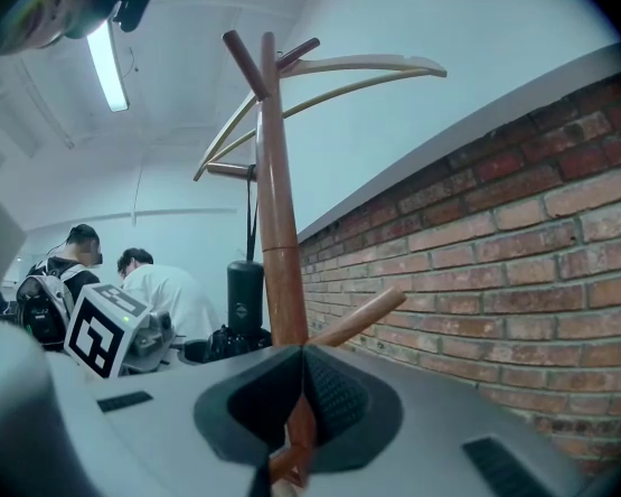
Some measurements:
The camera's distance to the spot at pixel (217,268) is greater than its distance to the spot at pixel (246,289) by 1583 mm.
Between the spot at pixel (308,141) and the spot at pixel (261,334), the object deeper in the scene is the spot at pixel (308,141).
The spot at pixel (204,252) lies at roughly 1687 mm from the camera.
The distance between the lens and the spot at pixel (226,255) is 1794 mm.
